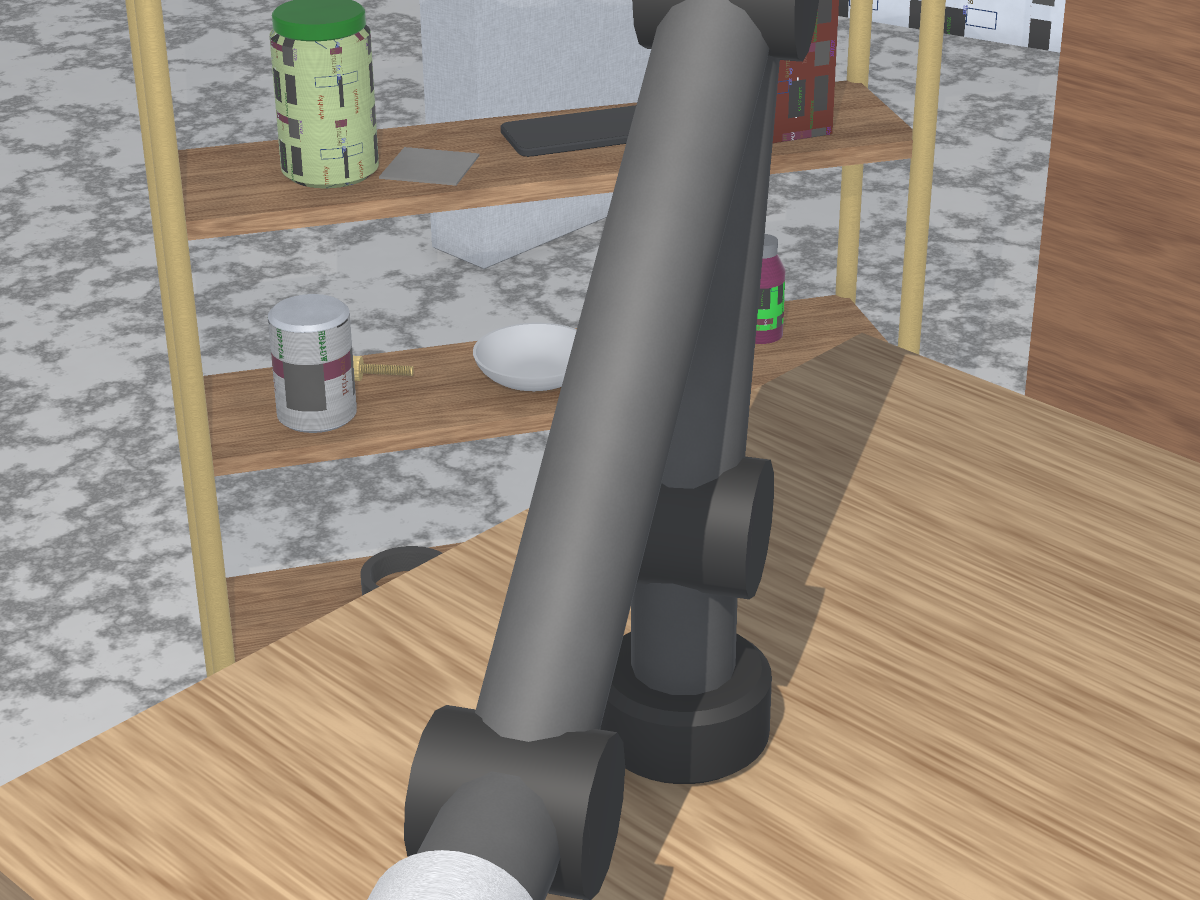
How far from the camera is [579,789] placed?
65.5 centimetres

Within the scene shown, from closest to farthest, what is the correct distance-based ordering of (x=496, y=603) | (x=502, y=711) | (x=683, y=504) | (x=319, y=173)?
(x=502, y=711), (x=683, y=504), (x=496, y=603), (x=319, y=173)

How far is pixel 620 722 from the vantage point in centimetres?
82.6

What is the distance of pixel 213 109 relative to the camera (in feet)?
13.320

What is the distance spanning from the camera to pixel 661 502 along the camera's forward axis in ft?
2.576

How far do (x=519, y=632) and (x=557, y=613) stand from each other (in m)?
0.014

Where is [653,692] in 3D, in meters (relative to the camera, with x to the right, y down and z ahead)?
(0.021, 0.094, 0.826)

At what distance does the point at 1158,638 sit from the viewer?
3.007ft

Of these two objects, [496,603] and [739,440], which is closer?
[739,440]

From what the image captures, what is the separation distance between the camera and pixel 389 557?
2.175 m

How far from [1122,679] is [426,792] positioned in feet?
1.162

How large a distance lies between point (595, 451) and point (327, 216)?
1188mm

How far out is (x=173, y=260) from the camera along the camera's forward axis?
1.813m

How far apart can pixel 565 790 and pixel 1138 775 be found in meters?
0.286

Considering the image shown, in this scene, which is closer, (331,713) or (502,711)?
(502,711)

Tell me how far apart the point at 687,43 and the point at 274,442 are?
1268mm

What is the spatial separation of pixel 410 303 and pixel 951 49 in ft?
5.060

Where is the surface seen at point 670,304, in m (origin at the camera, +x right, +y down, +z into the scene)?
(0.023, -0.048, 0.710)

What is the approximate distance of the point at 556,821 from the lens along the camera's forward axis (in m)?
0.654

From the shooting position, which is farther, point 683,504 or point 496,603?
point 496,603

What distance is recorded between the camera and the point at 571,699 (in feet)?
2.216

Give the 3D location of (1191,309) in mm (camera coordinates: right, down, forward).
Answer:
(346, -82, 1248)

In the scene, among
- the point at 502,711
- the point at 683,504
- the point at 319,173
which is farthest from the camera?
the point at 319,173
